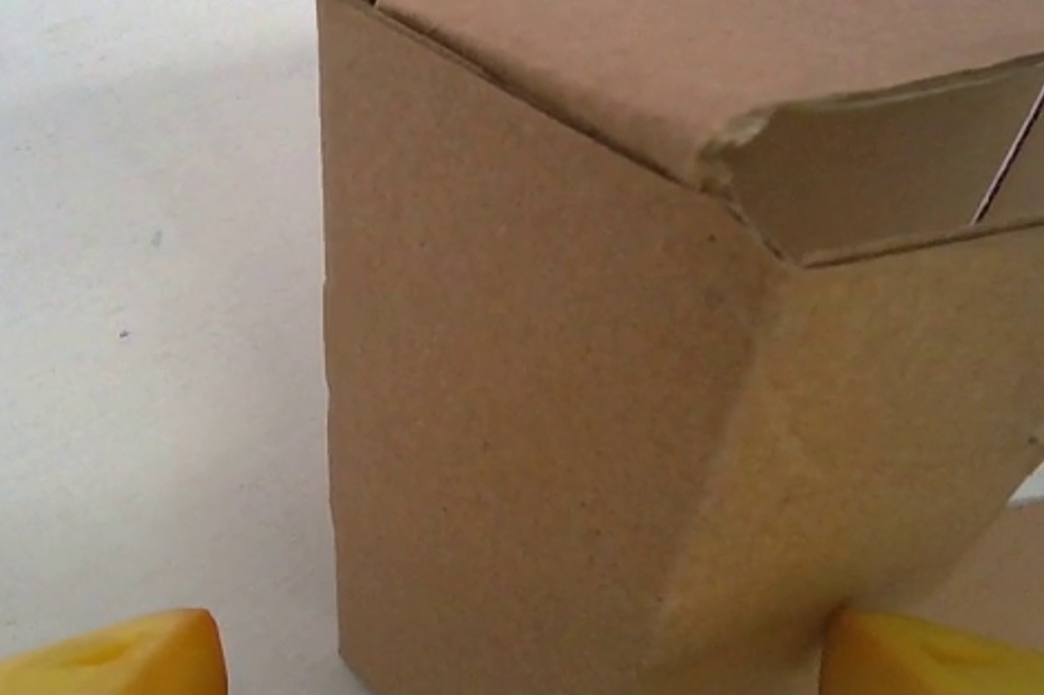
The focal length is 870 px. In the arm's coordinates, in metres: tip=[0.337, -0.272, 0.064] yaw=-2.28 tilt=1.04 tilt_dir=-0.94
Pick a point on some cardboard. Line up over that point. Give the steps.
Cardboard: pixel (722, 306)
Going straight down, the gripper lands at: (538, 651)
Offset right in the picture ≈ -0.009 m (measured parallel to the ground, though from here the point appears right of the landing spot)
Offset up in the picture ≈ 0.009 m
Picture right, in the arm's axes = (cos(yaw), sin(yaw)) = (cos(-2.28), sin(-2.28)) = (-0.651, -0.759)
Picture up, in the arm's axes = (-sin(yaw), cos(yaw)) = (0.759, -0.651)
Move = offset right · picture right + offset up · picture up = -0.009 · (-0.651, -0.759) + 0.009 · (0.759, -0.651) = (0.013, 0.001) m
New position = tip + move = (0.337, -0.272) + (0.013, 0.001) = (0.350, -0.271) m
Length of the move = √(0.013² + 0.001²) = 0.013 m
Lined up to begin with (within 0.02 m)? 0.013 < 0.02, so yes
